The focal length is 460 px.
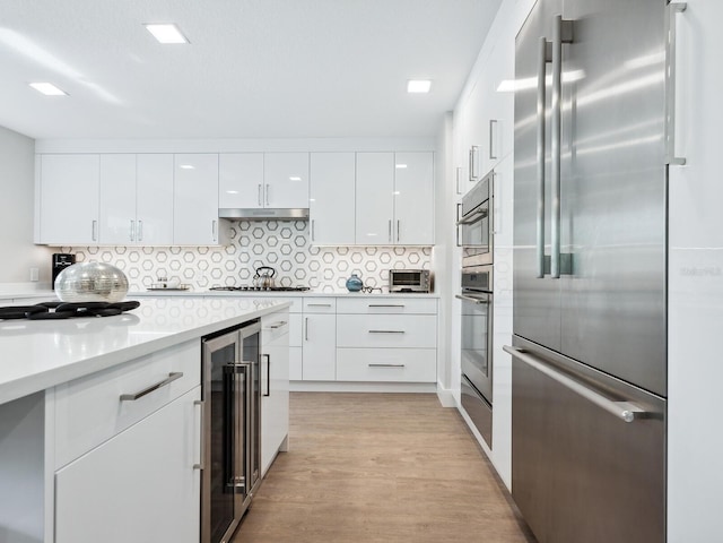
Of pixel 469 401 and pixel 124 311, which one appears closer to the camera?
pixel 124 311

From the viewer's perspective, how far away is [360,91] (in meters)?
3.36

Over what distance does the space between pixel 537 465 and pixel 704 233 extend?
3.65 ft

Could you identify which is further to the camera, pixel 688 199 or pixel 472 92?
pixel 472 92

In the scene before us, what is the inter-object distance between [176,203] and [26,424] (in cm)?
417

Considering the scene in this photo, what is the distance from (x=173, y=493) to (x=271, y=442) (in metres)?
1.10

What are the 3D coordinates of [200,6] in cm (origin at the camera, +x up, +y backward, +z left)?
(134, -232, 81)

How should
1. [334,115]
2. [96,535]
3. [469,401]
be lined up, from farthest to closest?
1. [334,115]
2. [469,401]
3. [96,535]

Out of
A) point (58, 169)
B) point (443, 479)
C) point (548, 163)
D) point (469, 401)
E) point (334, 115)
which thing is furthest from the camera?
point (58, 169)

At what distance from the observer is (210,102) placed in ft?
11.8

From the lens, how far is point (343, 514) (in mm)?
1967

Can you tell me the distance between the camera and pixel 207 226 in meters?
4.54

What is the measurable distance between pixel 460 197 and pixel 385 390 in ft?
6.27

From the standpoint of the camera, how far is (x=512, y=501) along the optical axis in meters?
2.10

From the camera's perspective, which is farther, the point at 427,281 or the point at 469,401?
the point at 427,281

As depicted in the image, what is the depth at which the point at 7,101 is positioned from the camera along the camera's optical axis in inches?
142

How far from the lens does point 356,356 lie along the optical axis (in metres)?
4.16

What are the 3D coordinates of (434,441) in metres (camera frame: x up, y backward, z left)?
(-1.06, -2.86, -0.45)

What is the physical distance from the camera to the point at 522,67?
5.94ft

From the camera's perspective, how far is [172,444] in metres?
1.18

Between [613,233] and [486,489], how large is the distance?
160cm

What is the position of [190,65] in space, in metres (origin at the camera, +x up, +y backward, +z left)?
(1.33, -2.96, 1.10)

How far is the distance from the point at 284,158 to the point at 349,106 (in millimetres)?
1095
